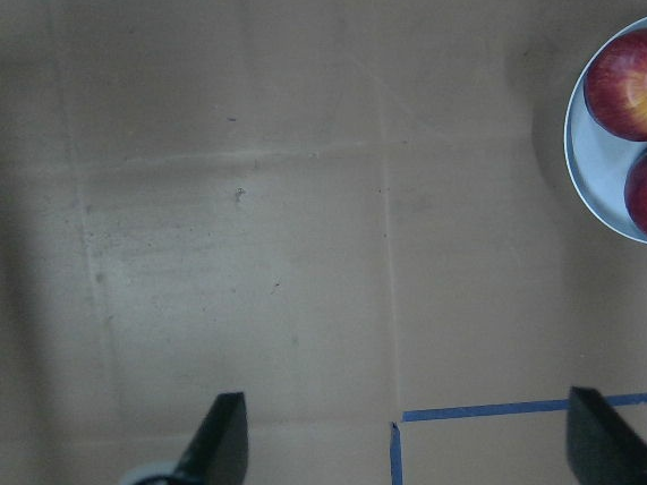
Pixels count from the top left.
Operator: In this wrist-cam shot, should you move up or down to point straight at the apple located at 646,83? Tell me briefly.
Robot: That's a move up.
Operator: Along the approach direction, how far is the apple located at 646,83 past the fingertips (metres)? Tell me briefly.
Robot: Approximately 0.211 m.
Operator: To grab the apple located at 646,83, do I steer left or right? Tell me briefly.
Robot: Hmm, right.
